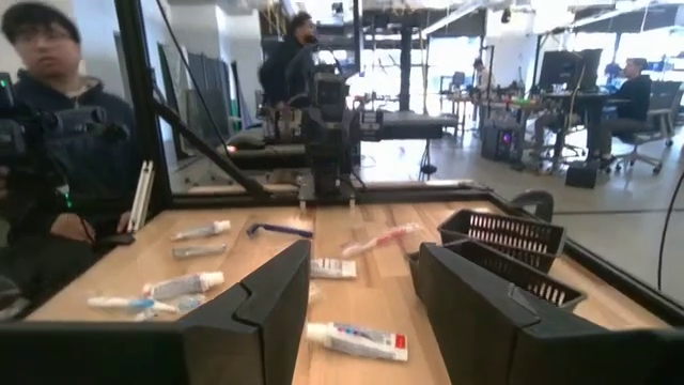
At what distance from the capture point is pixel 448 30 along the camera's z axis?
4.326 metres

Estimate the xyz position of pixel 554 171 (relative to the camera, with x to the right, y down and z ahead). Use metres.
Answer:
(2.566, -0.272, 4.116)

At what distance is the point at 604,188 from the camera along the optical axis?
11.670ft

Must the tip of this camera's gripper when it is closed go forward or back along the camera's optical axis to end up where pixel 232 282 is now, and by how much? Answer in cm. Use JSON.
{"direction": "forward", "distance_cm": 36.0}

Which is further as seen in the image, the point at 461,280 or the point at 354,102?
the point at 354,102

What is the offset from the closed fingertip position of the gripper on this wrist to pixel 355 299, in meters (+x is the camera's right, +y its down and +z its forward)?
(0.010, 0.111, 0.319)

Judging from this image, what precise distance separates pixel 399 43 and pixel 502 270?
1497mm

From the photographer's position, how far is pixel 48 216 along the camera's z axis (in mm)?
781

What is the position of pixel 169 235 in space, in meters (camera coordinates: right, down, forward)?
(-0.304, 0.074, 0.623)

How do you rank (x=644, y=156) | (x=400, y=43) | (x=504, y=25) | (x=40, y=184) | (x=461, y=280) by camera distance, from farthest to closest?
(x=504, y=25), (x=644, y=156), (x=400, y=43), (x=40, y=184), (x=461, y=280)

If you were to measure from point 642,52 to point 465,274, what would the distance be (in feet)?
17.433

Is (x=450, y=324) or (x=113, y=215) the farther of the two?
(x=113, y=215)

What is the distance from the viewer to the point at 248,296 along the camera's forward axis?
0.069m

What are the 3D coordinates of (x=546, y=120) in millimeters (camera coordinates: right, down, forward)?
(2471, -881, 4105)

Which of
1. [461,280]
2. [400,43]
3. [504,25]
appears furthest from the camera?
[504,25]

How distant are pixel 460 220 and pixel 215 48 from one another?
471.7 centimetres

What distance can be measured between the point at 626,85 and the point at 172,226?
15.516 ft

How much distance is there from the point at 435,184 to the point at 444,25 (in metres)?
4.114

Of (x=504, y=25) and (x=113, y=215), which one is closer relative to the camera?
(x=113, y=215)

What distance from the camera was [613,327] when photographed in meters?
0.372

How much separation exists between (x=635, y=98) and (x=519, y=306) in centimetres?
491.8

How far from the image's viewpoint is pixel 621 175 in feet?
13.068

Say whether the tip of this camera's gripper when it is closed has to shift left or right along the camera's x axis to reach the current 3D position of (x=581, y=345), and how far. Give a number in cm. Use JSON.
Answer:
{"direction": "right", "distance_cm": 2.1}

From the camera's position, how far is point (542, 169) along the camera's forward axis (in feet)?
13.706

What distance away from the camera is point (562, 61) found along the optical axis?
13.063 ft

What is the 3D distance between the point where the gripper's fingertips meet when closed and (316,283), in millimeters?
371

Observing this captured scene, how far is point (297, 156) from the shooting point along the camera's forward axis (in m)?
1.075
